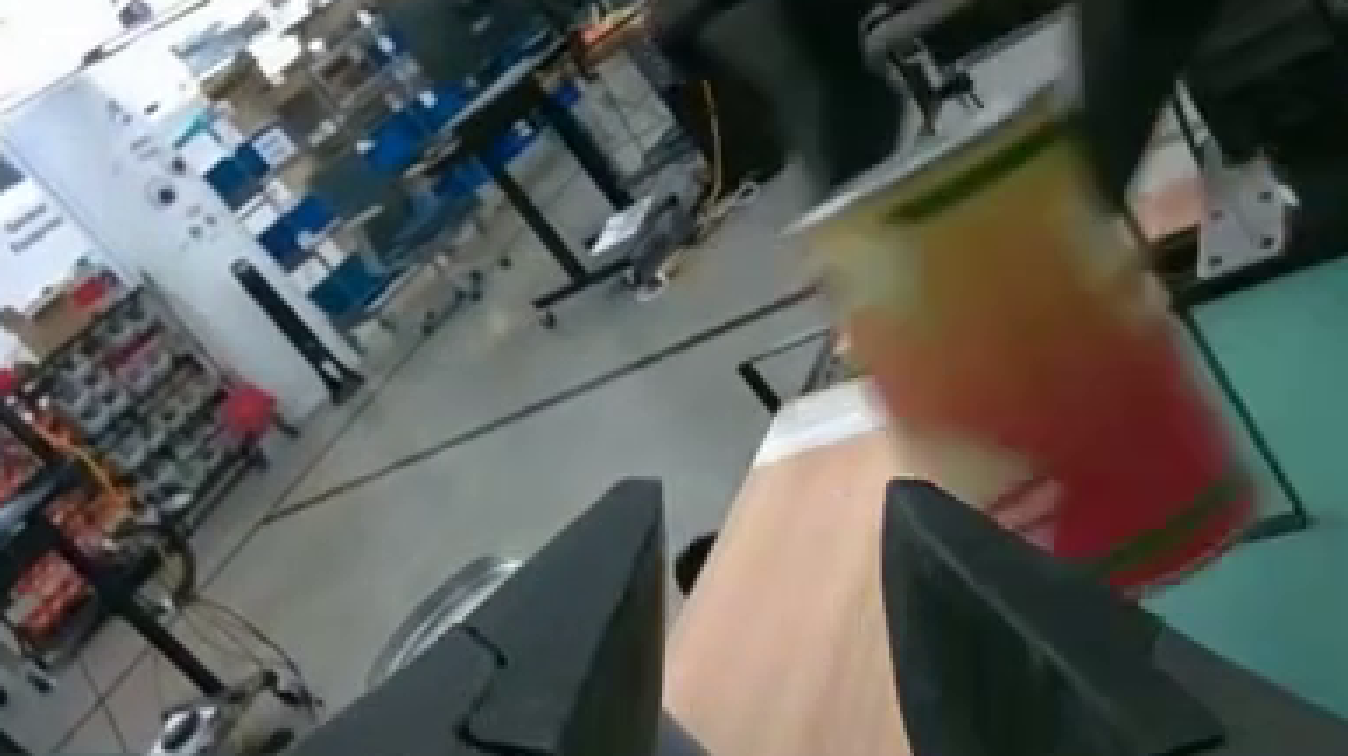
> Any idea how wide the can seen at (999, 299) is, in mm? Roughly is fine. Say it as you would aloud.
sixty-three millimetres
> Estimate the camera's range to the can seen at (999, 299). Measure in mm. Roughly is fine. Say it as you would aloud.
two hundred thirty millimetres
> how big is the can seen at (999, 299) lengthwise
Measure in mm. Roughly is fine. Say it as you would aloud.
one hundred three millimetres
